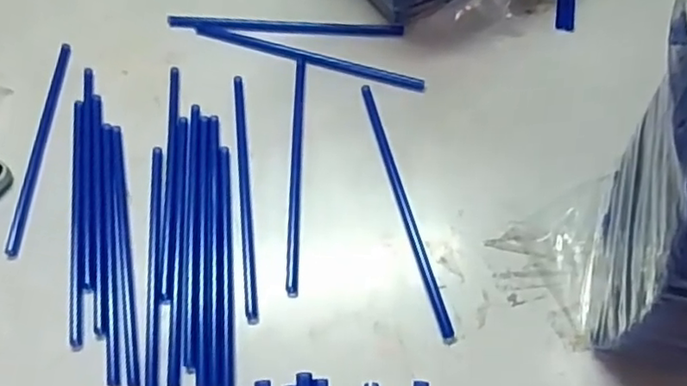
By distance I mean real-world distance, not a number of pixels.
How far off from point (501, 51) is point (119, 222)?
14.88 inches

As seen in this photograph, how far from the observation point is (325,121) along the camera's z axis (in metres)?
0.557

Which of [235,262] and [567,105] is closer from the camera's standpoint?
[235,262]

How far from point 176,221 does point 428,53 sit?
0.281m

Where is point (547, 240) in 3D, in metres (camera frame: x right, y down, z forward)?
(0.149, 0.035, 0.463)

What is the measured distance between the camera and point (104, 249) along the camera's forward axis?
0.492 meters

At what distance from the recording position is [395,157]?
52.8 cm

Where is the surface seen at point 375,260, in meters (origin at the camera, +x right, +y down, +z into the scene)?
(0.024, 0.051, 0.475)

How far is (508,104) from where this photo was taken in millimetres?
564

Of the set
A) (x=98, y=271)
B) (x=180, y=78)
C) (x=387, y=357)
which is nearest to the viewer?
(x=387, y=357)

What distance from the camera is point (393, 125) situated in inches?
21.63

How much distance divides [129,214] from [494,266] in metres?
0.291

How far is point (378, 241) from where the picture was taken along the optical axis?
484 millimetres

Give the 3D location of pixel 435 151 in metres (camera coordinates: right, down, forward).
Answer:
(0.078, -0.036, 0.538)

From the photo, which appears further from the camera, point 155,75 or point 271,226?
point 155,75

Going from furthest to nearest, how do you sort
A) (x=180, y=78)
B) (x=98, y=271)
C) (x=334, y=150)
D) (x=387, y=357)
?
1. (x=180, y=78)
2. (x=334, y=150)
3. (x=98, y=271)
4. (x=387, y=357)

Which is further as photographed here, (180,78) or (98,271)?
(180,78)

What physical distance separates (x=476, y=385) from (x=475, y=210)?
14.4cm

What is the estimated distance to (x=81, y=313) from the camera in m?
0.464

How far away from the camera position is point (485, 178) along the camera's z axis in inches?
20.44

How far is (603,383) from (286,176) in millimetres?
281

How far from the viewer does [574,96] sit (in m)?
0.558

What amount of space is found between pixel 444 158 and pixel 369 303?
149mm
